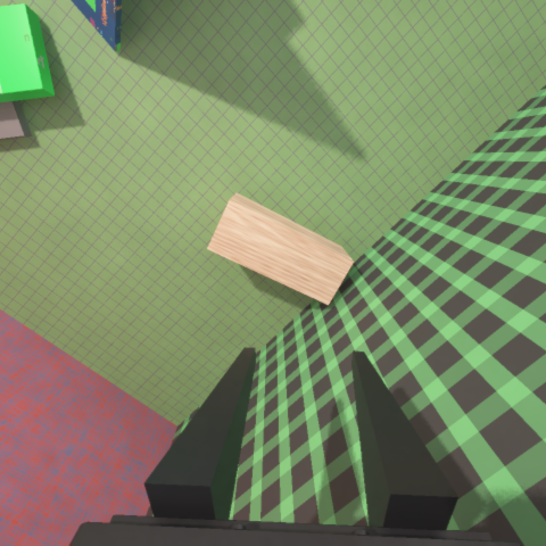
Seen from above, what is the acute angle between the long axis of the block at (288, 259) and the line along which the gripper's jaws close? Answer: 27 degrees
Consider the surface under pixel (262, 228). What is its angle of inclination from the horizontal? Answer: 0 degrees
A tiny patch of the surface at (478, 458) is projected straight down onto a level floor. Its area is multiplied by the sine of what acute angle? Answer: 0 degrees
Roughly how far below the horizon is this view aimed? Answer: 71 degrees
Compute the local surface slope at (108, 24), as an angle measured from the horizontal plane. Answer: 57 degrees
